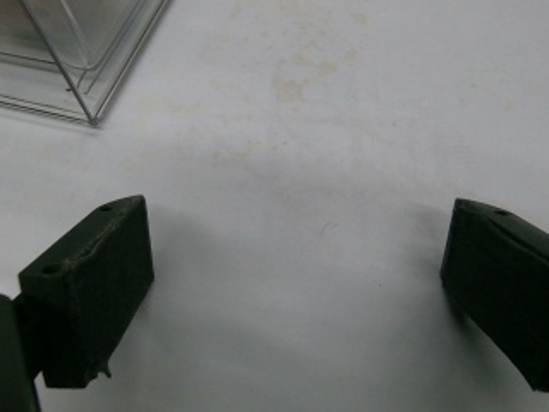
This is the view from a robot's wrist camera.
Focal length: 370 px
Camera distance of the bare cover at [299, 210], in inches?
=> around 4.4 inches
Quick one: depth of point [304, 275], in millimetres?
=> around 103 millimetres
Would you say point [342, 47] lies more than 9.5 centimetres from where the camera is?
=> yep
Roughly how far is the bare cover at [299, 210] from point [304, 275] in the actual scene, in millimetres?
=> around 20 millimetres
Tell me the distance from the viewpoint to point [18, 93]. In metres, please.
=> around 0.127 metres
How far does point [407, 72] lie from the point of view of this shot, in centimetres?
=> around 13.9 centimetres
